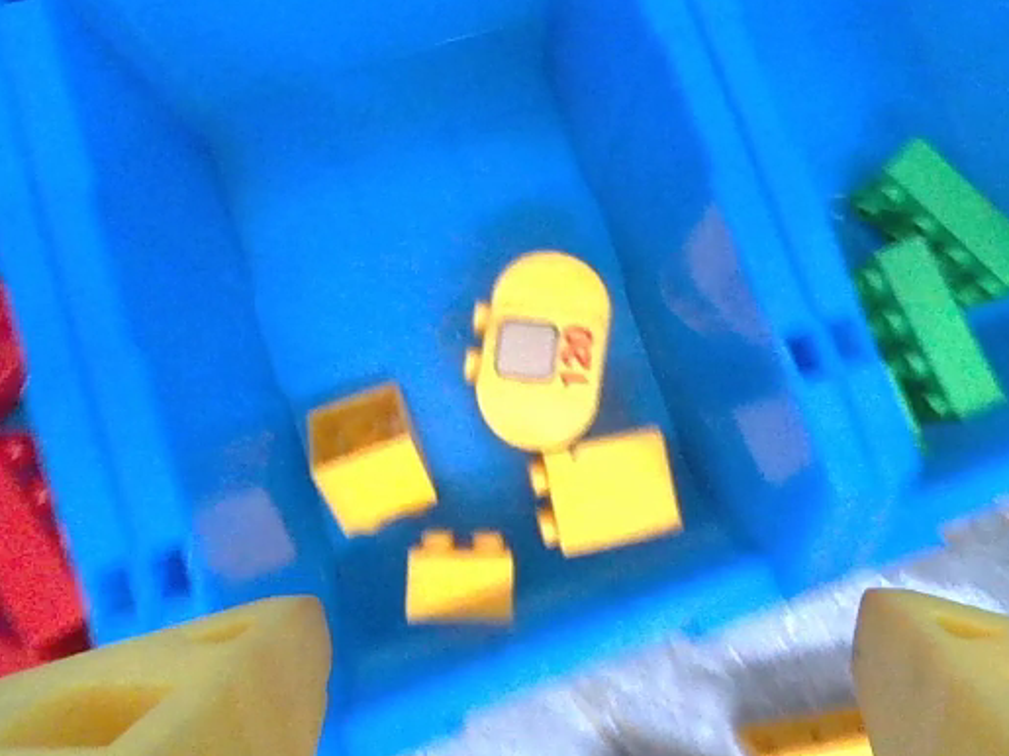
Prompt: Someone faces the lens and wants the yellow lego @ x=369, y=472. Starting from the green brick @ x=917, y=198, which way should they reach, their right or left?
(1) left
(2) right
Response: 2

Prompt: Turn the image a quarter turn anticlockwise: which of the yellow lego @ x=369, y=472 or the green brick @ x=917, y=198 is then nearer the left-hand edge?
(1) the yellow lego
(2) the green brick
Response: 2

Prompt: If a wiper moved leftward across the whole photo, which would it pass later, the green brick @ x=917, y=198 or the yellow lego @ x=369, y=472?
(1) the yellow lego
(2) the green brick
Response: 1

